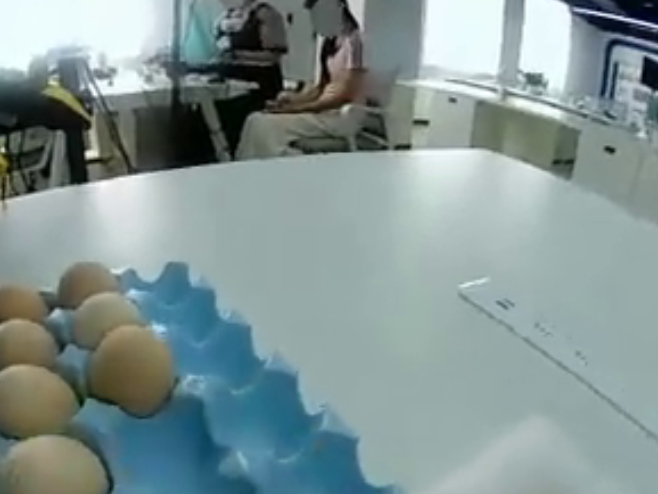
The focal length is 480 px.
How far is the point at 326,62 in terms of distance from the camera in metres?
2.275

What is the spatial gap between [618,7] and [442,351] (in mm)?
8214

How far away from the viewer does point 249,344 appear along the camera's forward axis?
25.1 cm

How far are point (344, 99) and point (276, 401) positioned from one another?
2125mm

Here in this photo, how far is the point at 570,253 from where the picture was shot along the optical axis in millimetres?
517

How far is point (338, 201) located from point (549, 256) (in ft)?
0.849

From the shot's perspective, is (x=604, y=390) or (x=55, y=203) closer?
(x=604, y=390)

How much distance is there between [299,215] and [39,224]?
29.2 cm

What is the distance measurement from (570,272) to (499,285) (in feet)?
0.379

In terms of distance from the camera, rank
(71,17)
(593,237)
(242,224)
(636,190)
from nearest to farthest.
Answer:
(242,224)
(593,237)
(71,17)
(636,190)

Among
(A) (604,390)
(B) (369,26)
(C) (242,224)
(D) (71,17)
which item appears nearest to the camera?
(A) (604,390)

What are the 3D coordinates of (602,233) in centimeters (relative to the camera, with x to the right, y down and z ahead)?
(39.4, -3.2, 61.1)

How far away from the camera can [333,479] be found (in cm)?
18.1

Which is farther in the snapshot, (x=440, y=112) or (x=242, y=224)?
(x=440, y=112)

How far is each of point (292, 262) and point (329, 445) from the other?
23.7cm

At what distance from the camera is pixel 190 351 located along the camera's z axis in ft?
0.793

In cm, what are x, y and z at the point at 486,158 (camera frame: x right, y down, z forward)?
(32.8, -18.9, 95.1)

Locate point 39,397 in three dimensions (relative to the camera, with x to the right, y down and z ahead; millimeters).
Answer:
(-121, 61, 167)

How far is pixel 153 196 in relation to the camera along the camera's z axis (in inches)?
22.02

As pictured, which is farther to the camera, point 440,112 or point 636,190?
point 440,112

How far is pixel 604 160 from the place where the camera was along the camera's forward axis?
2.251 metres

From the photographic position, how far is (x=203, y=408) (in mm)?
192

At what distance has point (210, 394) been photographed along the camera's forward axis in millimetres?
199
